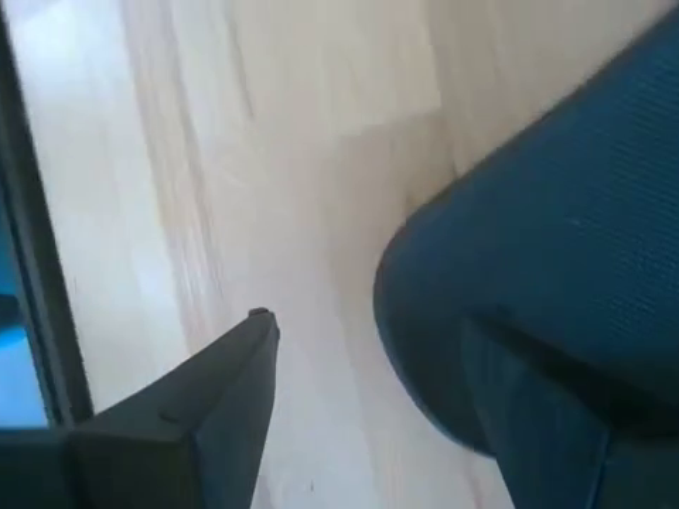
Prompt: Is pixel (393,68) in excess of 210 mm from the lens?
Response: No.

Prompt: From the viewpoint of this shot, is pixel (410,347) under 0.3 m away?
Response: Yes.

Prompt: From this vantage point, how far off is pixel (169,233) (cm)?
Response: 18.8 cm.

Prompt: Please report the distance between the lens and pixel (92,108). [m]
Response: 0.196 m.

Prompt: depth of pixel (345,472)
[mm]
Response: 170 mm.

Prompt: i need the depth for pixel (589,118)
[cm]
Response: 11.5 cm.

